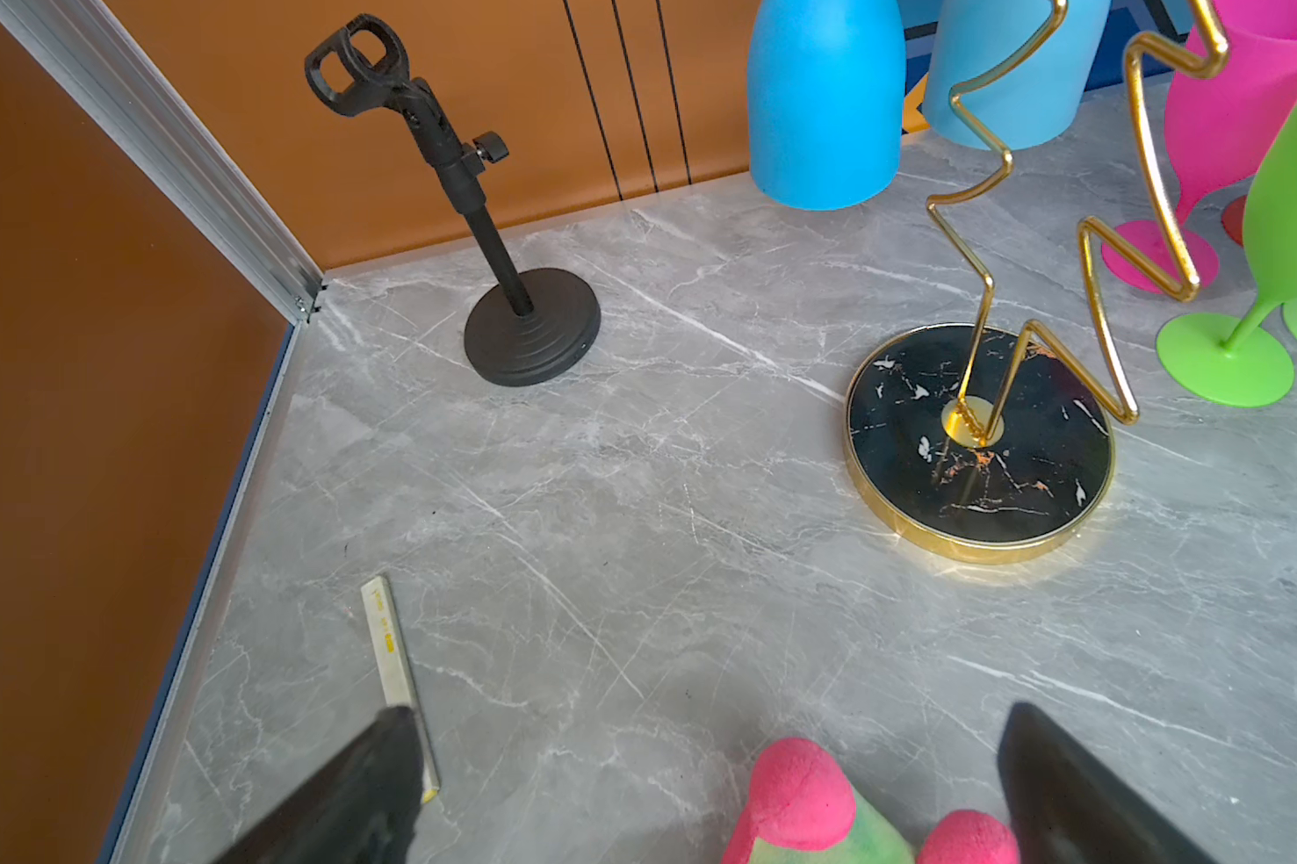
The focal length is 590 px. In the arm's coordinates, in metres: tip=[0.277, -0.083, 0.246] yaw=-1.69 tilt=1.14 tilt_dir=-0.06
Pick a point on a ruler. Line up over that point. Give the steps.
Ruler: at (398, 660)
Where the gripper would land: (761, 834)
Gap right in the image ≈ -0.210 m
Gap up in the image ≈ 0.087 m
Image right, in the arm's axes = (cos(yaw), sin(yaw)) = (cos(-1.69), sin(-1.69)) = (-0.119, -0.993)
Image up, in the arm's axes = (-sin(yaw), cos(yaw)) = (0.993, -0.119)
Move = gap right × image right + gap up × image up = -0.210 × (-0.119, -0.993) + 0.087 × (0.993, -0.119) = (0.111, 0.198) m
New position = tip + move = (0.277, -0.083) + (0.111, 0.198) = (0.388, 0.115) m
Distance to move = √(0.111² + 0.198²) = 0.227 m
Lined up before the move (within 0.02 m)? 0.227 ≥ 0.02, so no
